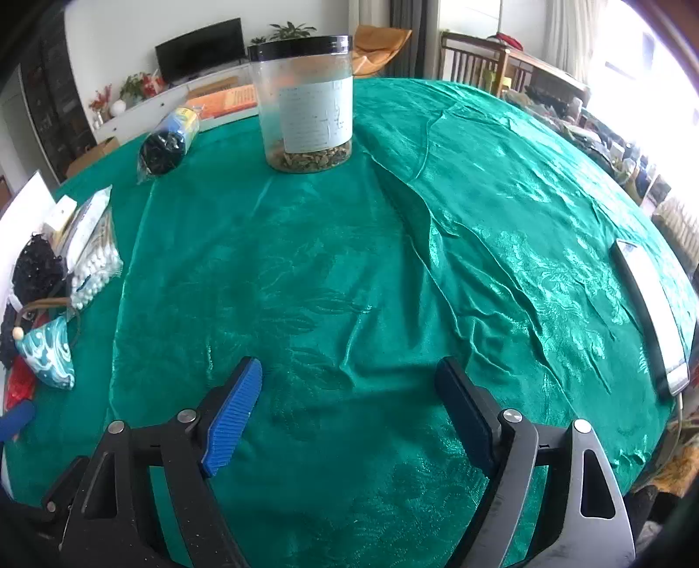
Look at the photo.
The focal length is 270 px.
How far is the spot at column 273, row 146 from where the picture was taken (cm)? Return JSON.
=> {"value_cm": 20.3}
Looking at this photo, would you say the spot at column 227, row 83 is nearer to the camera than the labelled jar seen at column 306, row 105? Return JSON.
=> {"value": false}
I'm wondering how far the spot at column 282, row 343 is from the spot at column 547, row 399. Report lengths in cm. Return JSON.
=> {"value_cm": 14.1}
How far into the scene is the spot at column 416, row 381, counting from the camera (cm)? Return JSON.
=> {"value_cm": 11.5}
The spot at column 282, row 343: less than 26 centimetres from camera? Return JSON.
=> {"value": true}
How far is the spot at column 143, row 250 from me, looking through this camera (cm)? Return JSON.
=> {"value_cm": 17.1}
